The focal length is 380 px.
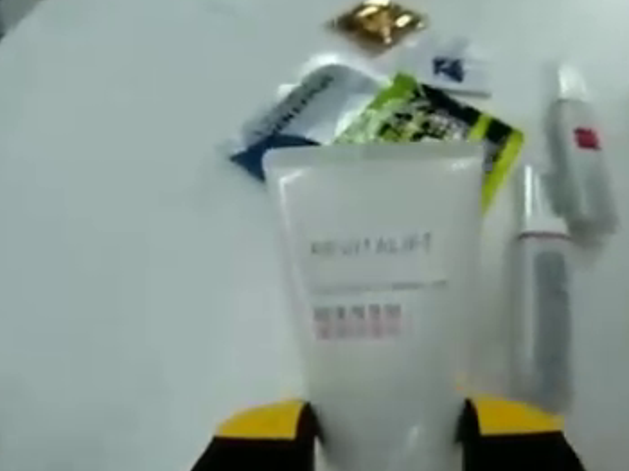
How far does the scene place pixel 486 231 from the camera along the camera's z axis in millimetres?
193

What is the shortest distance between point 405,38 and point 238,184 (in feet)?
0.552

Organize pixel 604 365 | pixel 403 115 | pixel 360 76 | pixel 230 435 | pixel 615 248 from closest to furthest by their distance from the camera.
pixel 230 435 → pixel 604 365 → pixel 615 248 → pixel 403 115 → pixel 360 76

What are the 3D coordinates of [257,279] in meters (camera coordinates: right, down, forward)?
(-0.031, 0.024, 0.207)

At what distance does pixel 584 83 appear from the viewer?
0.721 feet

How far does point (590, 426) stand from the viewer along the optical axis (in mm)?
139

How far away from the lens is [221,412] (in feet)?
0.596

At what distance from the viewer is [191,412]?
0.184 meters

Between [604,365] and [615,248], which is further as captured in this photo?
[615,248]

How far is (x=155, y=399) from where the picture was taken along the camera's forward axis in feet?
0.624

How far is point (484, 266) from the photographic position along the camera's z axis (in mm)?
185

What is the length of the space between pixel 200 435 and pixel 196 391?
0.082 ft

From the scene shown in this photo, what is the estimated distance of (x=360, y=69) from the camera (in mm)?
253

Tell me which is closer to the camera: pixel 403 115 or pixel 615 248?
pixel 615 248

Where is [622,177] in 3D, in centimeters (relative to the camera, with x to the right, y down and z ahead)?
(19.8, -3.8, 18.7)

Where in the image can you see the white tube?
(372, 337)

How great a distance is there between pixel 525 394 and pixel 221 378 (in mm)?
148

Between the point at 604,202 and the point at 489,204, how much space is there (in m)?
0.066
